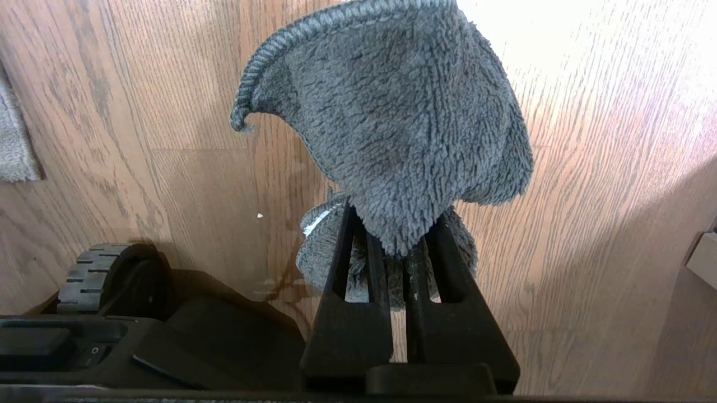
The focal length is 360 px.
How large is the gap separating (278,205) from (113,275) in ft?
0.677

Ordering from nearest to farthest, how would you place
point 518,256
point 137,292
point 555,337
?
point 137,292
point 518,256
point 555,337

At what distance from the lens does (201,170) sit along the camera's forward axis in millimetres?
461

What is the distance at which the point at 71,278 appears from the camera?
403mm

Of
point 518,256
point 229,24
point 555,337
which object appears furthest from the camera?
point 555,337

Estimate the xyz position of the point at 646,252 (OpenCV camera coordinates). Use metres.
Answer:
(0.411, 0.080, 0.510)

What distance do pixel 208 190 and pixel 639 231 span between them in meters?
0.590

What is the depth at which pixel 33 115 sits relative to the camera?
434mm

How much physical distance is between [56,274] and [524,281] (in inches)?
27.53

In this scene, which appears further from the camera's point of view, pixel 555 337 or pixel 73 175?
pixel 555 337

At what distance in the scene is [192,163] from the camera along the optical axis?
0.457 meters

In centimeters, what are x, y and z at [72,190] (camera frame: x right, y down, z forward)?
(-37.9, -0.8, 47.6)

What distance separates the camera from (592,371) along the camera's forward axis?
0.615m

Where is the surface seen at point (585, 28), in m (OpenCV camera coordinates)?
(0.245, -0.182, 0.388)

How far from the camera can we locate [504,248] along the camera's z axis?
1.671 ft

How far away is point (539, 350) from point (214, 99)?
24.50 inches

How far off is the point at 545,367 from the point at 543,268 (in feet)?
0.699

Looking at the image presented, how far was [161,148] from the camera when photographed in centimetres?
44.9

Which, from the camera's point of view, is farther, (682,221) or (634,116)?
(682,221)

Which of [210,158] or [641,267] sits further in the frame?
[641,267]

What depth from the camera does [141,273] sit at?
46.2 centimetres

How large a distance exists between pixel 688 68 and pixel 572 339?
1.371 ft

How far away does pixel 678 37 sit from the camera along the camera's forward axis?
0.391 meters
